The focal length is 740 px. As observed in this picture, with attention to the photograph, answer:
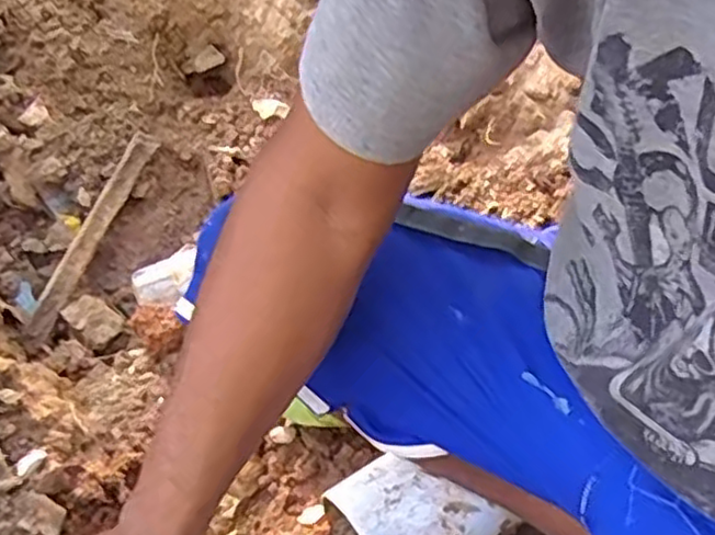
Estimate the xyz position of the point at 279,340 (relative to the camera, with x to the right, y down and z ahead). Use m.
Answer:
(-0.045, 0.041, 0.419)

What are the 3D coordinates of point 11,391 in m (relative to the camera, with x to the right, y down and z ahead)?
(-0.305, 0.110, 0.650)

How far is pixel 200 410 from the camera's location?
42.9 centimetres

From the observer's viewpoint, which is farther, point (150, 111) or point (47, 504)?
point (150, 111)

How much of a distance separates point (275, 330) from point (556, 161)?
1.763 feet

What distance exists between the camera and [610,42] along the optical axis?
0.264 metres

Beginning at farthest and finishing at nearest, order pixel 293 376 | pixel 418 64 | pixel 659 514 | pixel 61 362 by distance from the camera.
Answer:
pixel 61 362, pixel 293 376, pixel 659 514, pixel 418 64

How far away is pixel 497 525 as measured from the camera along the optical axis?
627 millimetres

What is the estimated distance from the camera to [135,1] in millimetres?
1016

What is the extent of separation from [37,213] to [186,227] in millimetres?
185

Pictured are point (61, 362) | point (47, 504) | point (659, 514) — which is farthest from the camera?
point (61, 362)

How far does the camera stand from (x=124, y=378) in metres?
0.824

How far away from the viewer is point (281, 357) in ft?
1.396

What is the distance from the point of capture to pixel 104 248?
0.940 meters

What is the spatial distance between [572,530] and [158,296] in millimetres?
549

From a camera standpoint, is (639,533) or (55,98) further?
(55,98)

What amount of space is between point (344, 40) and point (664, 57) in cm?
14.5

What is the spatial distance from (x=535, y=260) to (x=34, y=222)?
655 mm

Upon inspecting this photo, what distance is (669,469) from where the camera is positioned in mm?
362

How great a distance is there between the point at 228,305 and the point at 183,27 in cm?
71.5

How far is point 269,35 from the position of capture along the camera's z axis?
1.049m

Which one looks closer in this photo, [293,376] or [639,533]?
[639,533]

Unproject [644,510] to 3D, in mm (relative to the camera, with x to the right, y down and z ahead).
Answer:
(154, 131, 398)
